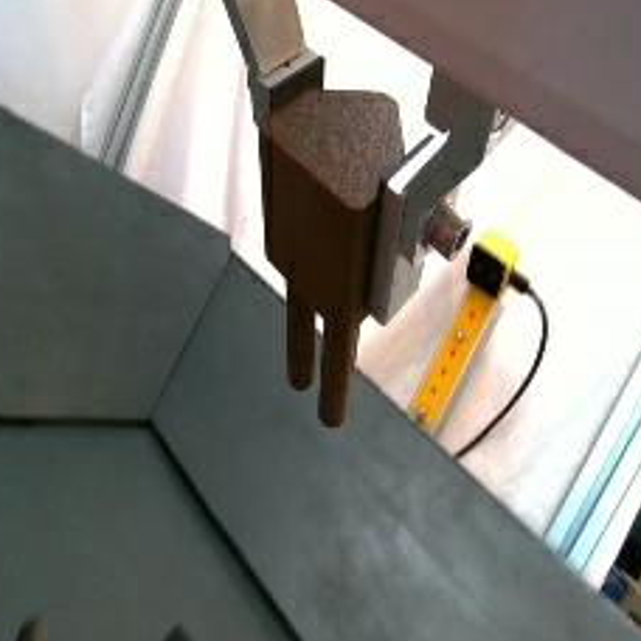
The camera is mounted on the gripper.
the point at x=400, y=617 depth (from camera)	36.1 cm
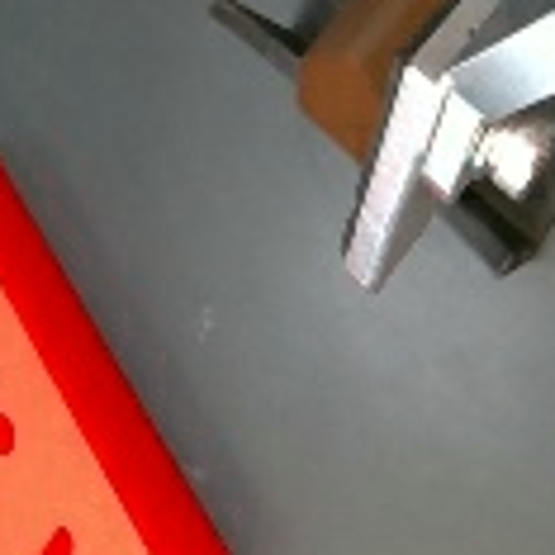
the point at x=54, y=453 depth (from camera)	33.4 cm
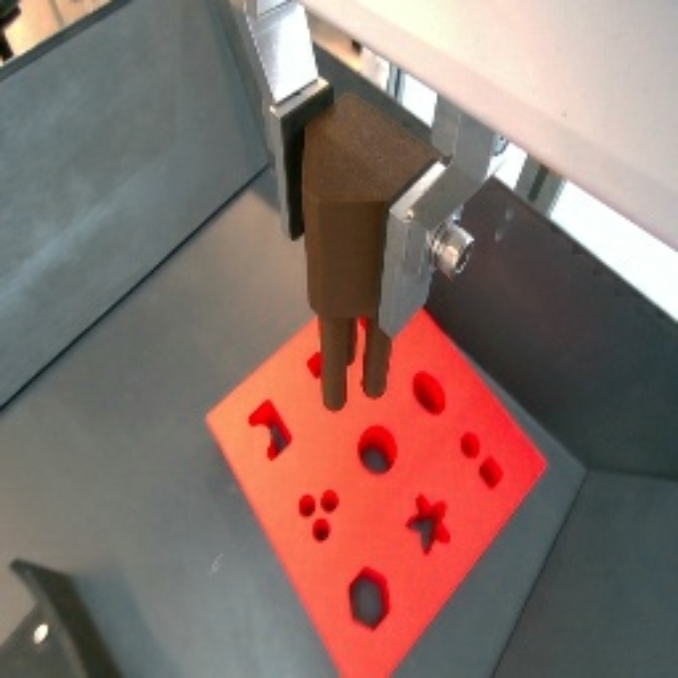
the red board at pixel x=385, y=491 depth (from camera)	37.2 cm
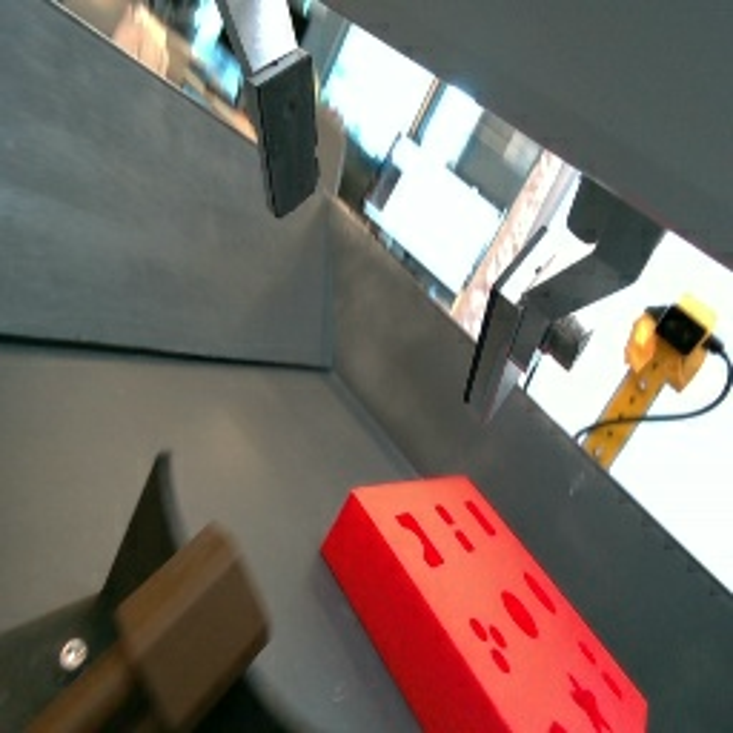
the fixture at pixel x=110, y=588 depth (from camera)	21.5 cm
